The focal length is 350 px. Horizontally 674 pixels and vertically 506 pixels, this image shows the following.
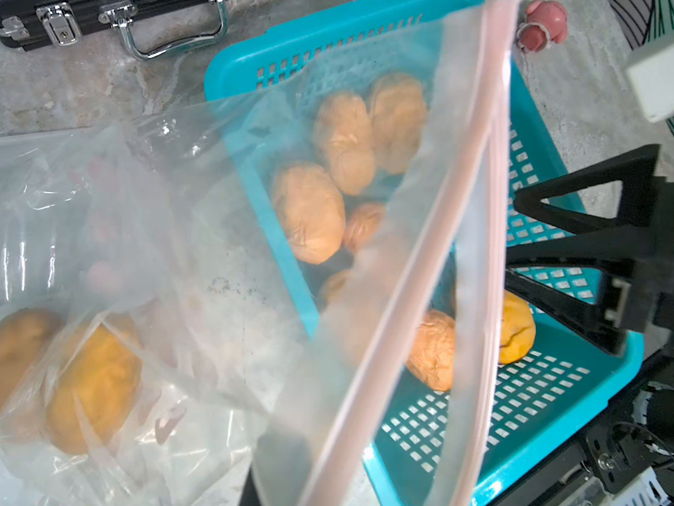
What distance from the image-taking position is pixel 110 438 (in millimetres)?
255

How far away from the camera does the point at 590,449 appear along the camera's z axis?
43.5cm

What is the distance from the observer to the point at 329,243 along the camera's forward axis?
314mm

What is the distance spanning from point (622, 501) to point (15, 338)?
2.075 ft

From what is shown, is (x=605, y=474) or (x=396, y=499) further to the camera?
(x=605, y=474)

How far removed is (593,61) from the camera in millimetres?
541

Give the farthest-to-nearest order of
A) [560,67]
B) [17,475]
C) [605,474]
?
[560,67] → [605,474] → [17,475]

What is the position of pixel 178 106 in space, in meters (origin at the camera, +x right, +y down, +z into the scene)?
(-0.158, -0.136, 0.326)

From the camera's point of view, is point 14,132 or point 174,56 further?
point 174,56

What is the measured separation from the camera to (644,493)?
18.34 inches

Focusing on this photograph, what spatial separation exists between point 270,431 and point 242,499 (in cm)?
1.4

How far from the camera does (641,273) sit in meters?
0.195

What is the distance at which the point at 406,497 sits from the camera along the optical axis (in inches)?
10.61

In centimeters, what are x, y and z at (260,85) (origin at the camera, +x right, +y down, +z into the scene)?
(-6.5, -13.0, 28.4)

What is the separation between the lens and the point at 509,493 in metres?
0.408

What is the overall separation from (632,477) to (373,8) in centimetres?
53.6

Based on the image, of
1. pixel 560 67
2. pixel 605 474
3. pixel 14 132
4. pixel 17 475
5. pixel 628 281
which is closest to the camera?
pixel 628 281

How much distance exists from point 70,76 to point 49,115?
4.1cm

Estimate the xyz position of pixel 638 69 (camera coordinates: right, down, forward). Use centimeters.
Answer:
(13.5, -7.9, 18.6)

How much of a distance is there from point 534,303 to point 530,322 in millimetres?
127

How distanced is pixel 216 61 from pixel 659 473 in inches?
24.04

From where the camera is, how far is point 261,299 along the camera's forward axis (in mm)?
315
